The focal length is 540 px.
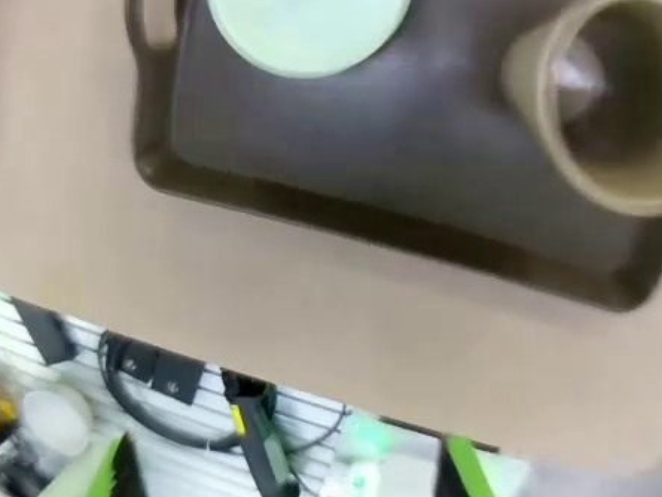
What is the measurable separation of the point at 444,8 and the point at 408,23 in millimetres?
25

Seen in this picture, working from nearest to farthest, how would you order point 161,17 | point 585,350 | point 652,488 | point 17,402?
1. point 161,17
2. point 585,350
3. point 17,402
4. point 652,488

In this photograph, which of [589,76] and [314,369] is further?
[314,369]

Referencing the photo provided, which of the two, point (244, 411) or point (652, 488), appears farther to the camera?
point (652, 488)

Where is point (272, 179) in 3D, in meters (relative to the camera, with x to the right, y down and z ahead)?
(-0.041, -0.050, 0.382)

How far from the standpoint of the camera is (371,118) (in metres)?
0.354

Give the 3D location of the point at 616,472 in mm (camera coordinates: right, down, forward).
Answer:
(273, 201, 427)

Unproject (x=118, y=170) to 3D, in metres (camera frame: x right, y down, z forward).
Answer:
(-0.167, -0.064, 0.403)

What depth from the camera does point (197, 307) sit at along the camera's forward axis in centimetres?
43.7

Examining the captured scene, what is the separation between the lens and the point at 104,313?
45.7 cm

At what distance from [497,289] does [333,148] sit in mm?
157

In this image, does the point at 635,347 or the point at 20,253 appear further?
the point at 20,253

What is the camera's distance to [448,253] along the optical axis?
1.188 feet

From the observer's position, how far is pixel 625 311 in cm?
34.9

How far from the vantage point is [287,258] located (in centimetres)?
40.7

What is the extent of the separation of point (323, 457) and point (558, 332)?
385mm

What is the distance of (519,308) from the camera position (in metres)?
0.389

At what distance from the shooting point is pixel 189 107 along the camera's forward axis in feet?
1.219

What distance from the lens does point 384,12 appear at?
0.912ft

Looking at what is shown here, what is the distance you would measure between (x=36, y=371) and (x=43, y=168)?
41.9 centimetres

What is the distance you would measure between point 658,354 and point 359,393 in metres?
0.256

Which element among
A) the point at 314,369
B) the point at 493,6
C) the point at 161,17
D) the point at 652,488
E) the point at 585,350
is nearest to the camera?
the point at 493,6

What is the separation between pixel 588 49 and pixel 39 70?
1.337 ft
